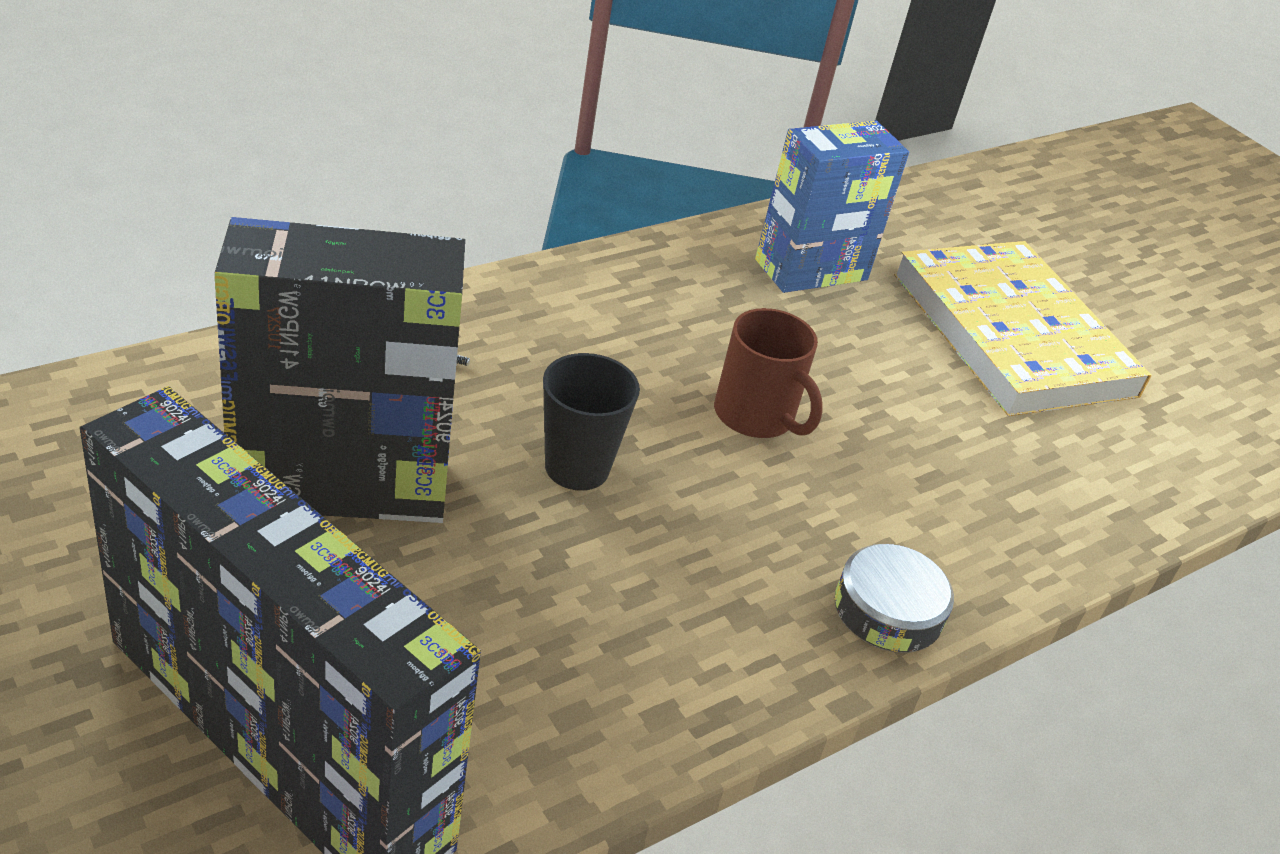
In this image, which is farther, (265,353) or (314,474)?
(314,474)

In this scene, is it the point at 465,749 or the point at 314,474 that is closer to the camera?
the point at 465,749

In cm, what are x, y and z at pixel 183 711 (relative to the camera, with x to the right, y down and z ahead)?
(-29.4, 18.3, 87.1)

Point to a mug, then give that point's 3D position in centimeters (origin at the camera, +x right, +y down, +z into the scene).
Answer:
(766,382), at (10.5, -3.7, 112.7)

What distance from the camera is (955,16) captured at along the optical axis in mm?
3373

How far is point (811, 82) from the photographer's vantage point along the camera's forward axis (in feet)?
12.29

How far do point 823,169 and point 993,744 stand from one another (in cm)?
119.3

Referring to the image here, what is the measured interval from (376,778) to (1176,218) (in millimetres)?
1233

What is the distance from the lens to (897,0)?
4279 mm

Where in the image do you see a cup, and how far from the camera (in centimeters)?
[585,434], 103.2 centimeters

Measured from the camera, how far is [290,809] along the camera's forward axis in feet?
2.69

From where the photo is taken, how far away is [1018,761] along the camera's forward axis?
2092 millimetres

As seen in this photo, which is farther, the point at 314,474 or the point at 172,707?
the point at 314,474

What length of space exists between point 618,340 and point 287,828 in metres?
0.56

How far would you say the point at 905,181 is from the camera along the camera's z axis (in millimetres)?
1546

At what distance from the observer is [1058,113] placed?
384.4 centimetres

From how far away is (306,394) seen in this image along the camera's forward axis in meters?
0.94

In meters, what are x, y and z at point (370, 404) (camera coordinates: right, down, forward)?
(-0.189, -0.016, 0.950)

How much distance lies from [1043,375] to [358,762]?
2.558ft
